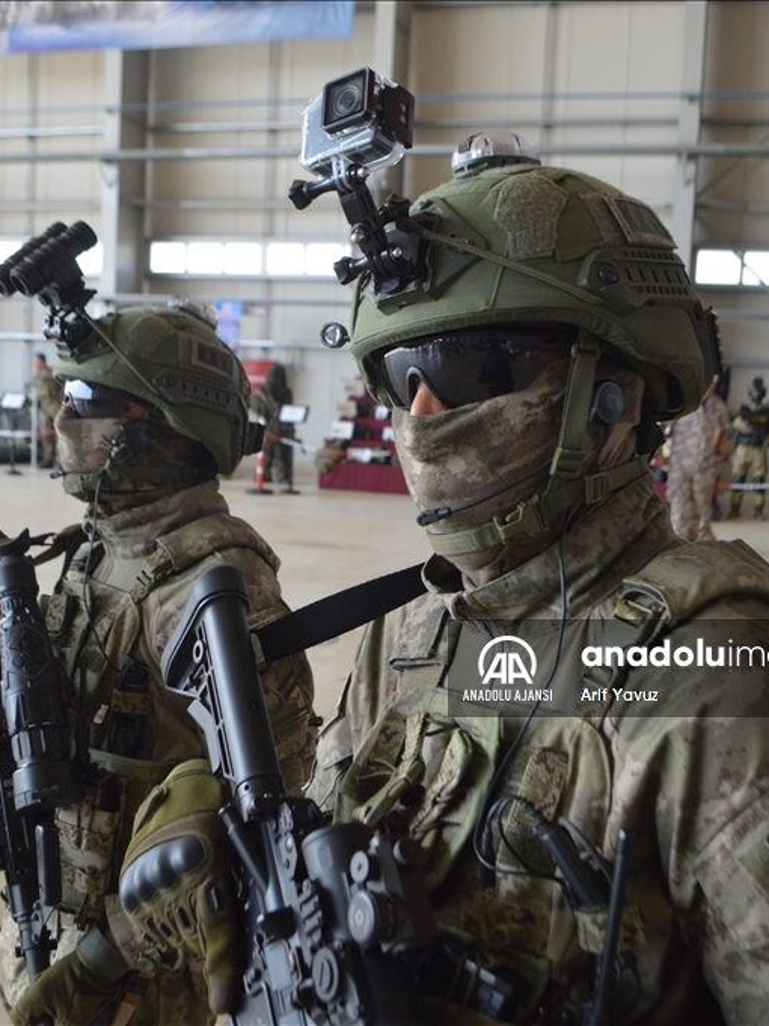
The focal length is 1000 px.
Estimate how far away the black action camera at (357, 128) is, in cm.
132.4
